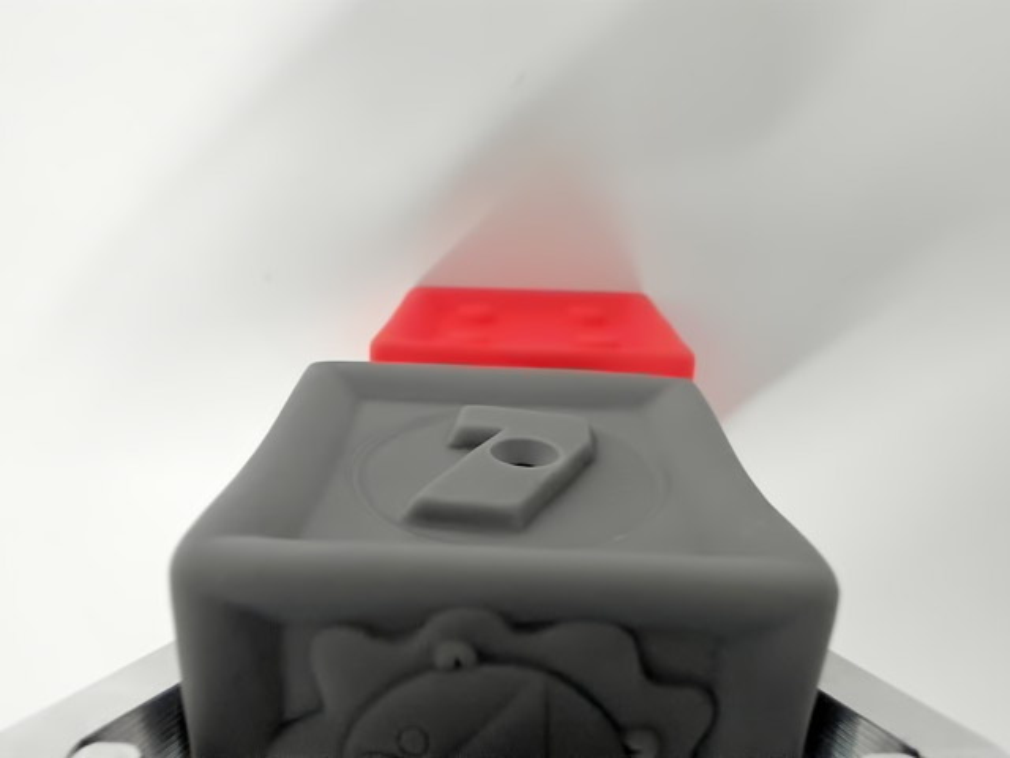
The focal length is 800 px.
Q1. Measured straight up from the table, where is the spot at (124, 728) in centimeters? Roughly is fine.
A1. 11 cm

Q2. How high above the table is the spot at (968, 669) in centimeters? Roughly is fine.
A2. 0 cm

